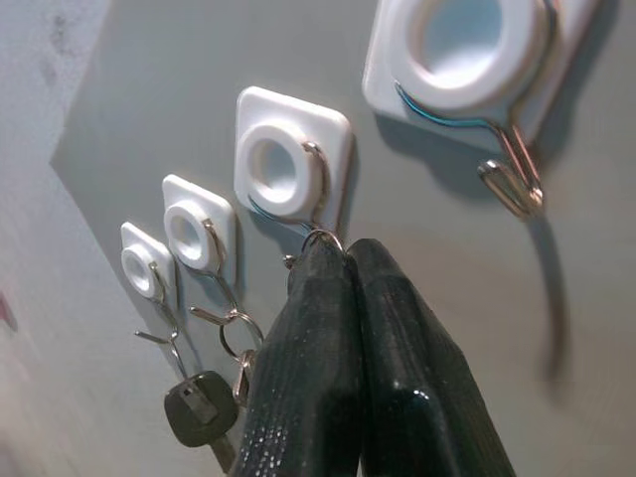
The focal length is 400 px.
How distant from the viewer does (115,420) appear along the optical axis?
0.422 metres

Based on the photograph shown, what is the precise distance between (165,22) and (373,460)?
0.512ft

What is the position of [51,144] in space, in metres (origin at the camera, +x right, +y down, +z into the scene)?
(-0.174, -0.058, 0.261)

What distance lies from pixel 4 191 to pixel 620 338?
0.451m

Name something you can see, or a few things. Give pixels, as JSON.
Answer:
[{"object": "ring", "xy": [339, 240]}]

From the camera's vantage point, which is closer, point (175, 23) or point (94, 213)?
point (175, 23)

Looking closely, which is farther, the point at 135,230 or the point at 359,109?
the point at 135,230

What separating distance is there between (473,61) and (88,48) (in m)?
0.186

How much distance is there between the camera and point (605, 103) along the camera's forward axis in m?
0.076

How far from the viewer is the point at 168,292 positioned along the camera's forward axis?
222mm

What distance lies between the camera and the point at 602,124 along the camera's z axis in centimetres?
7.8

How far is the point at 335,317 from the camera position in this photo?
0.065 meters

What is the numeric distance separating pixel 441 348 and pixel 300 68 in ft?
0.290

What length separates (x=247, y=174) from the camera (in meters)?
0.136

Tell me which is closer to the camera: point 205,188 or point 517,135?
point 517,135

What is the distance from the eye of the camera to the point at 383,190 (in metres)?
0.114

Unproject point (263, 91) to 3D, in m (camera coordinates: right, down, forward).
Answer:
(-0.017, -0.045, 0.127)

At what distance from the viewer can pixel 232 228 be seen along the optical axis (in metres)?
0.160
